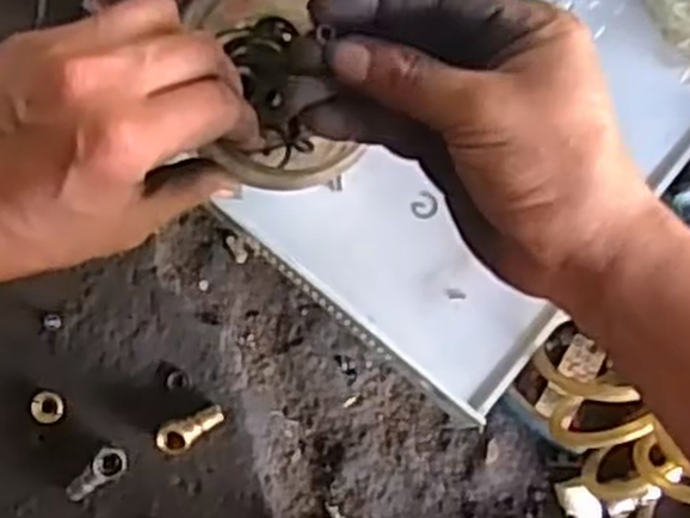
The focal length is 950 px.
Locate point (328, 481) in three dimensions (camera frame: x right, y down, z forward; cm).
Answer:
(-1.0, 13.8, 59.0)

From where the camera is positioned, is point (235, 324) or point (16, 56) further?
point (235, 324)

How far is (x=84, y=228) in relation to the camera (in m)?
0.368

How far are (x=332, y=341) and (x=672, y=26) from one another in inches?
11.34

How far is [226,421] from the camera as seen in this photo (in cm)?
58.2

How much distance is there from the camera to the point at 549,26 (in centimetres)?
36.0

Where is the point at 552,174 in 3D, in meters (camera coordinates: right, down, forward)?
(0.074, -0.030, 0.339)

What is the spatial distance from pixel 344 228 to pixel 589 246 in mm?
239

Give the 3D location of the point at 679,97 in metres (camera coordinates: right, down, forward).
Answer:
(0.208, -0.101, 0.584)

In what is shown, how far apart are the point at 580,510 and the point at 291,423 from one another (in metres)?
0.190

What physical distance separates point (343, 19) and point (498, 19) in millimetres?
60

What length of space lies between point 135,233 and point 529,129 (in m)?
0.166

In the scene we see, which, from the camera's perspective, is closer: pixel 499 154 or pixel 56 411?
pixel 499 154

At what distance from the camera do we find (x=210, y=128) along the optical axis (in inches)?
14.68

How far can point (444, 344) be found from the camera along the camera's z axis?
55.9 centimetres

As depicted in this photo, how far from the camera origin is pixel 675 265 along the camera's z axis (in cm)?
33.8

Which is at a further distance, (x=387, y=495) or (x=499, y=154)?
(x=387, y=495)

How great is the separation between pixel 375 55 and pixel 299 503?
0.320 m

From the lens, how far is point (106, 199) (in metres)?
0.360

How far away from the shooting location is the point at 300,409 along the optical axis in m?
0.595

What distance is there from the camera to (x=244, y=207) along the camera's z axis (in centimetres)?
55.7
